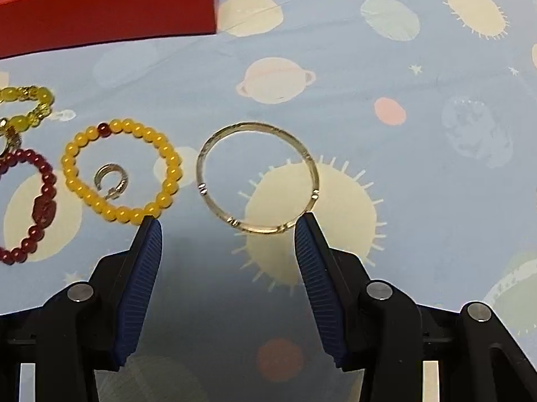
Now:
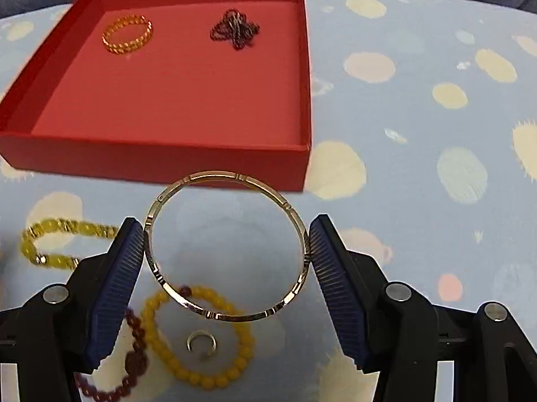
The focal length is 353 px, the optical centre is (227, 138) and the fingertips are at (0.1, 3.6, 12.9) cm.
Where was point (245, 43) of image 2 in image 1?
out of view
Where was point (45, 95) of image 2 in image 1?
out of view
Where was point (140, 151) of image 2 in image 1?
[57, 2]
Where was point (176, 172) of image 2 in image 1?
[94, 25]
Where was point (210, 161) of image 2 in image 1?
out of view
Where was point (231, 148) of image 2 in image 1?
out of view
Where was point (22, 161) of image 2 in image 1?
out of view
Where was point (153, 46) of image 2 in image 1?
out of view
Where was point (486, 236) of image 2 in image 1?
[425, 70]
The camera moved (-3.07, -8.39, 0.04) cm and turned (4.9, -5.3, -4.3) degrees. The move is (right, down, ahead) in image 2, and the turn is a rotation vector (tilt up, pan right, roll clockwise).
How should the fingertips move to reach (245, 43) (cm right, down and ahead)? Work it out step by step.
Match in image 1: out of view, so can't triangulate
Estimated depth ≈ 32.6 cm
Right of the camera ≈ 1.7 cm
Down from the camera ≈ -9.0 cm
Offset = (right, down, depth) - fingertips = (1.7, -9.0, 32.6) - (0.1, 3.6, 12.9) = (1.6, -12.6, 19.7) cm
Between the fingers? no
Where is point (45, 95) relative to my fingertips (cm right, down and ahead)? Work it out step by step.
Match in image 1: out of view, so can't triangulate
Estimated depth ≈ 30.0 cm
Right of the camera ≈ -17.1 cm
Down from the camera ≈ -4.1 cm
Offset = (right, down, depth) - fingertips = (-17.1, -4.1, 30.0) - (0.1, 3.6, 12.9) = (-17.2, -7.7, 17.1) cm
Between the fingers? no
